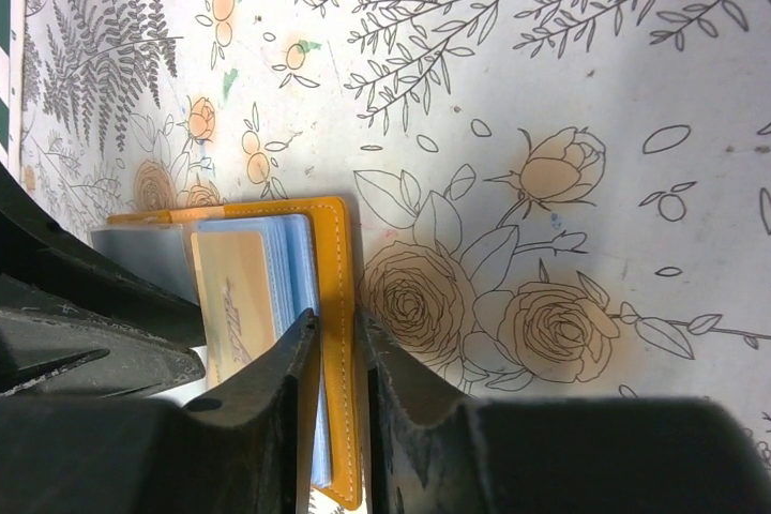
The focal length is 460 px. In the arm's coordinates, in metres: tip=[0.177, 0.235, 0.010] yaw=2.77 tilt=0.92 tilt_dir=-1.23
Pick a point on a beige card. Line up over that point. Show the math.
Beige card: at (230, 259)
Where the gripper would land: (338, 319)
Error right in the image ≈ -0.044 m
Error up in the image ≈ 0.015 m
Image right, in the arm's axes = (cos(yaw), sin(yaw)) = (cos(2.77), sin(2.77)) = (-0.932, 0.363)
Image up, in the arm's axes = (-sin(yaw), cos(yaw)) = (-0.363, -0.932)
Move = error right × image right + error up × image up = -0.044 × (-0.932, 0.363) + 0.015 × (-0.363, -0.932) = (0.036, -0.030) m
New position = tip + move = (0.177, 0.235) + (0.036, -0.030) = (0.213, 0.205) m
Length of the move = √(0.036² + (-0.030)²) = 0.047 m
Lined up to begin with (within 0.02 m)? 0.047 ≥ 0.02, so no
